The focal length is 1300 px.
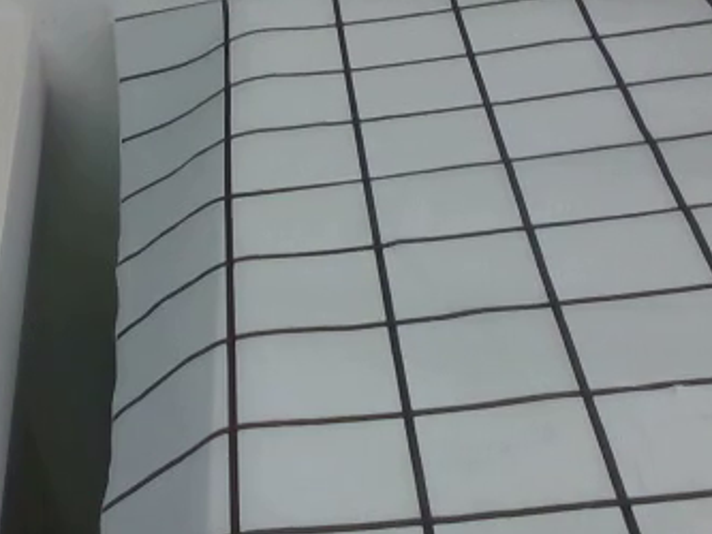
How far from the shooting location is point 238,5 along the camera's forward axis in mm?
528

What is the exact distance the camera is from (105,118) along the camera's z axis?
0.548 meters

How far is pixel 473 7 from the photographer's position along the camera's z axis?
0.517 metres

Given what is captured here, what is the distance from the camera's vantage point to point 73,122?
1.806 ft

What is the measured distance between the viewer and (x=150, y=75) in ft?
1.608
